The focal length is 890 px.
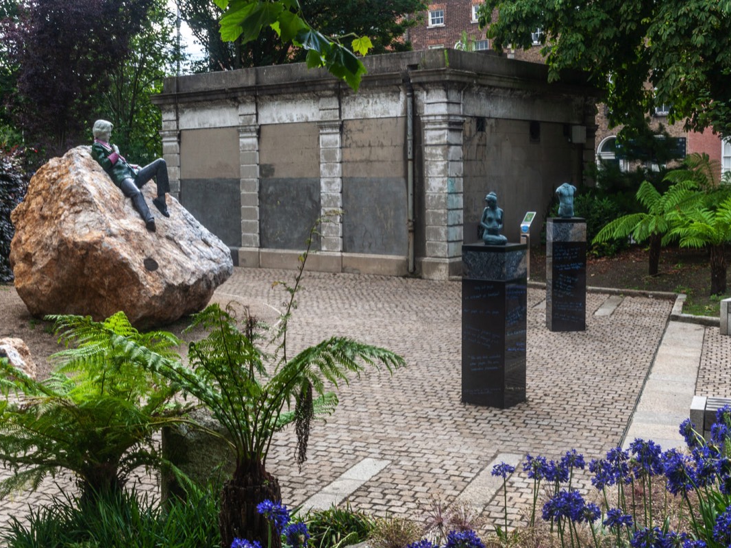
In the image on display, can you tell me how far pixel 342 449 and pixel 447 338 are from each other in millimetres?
5436

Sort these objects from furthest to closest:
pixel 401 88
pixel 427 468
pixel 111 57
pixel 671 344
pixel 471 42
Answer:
pixel 471 42, pixel 111 57, pixel 401 88, pixel 671 344, pixel 427 468

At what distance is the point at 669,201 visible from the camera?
16604 mm

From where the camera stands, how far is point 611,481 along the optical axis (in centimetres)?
458

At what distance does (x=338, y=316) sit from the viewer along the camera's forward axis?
47.8 feet

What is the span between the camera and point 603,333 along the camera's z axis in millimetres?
12802

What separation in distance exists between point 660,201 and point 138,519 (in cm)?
1404

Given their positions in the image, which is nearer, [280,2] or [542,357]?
[280,2]

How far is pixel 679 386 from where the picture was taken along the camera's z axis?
938 centimetres

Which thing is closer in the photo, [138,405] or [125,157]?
[138,405]

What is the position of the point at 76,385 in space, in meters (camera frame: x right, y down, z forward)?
(-1.68, 0.65, 5.22)

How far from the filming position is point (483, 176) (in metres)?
19.5

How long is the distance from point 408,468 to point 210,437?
78.4 inches

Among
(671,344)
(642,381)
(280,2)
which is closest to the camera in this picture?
(280,2)

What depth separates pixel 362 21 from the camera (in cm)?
3204

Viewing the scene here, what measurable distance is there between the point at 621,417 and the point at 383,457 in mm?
2515

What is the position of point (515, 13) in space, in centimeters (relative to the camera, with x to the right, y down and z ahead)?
(329, -572, 1958)

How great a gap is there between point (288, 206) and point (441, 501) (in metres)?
15.7

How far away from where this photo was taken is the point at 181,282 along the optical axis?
12375 mm

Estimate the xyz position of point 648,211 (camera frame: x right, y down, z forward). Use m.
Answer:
(5.98, -1.33, 18.82)

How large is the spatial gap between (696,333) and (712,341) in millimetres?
598

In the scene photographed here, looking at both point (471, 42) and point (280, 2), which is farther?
point (471, 42)

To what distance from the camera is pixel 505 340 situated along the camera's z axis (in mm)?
8645
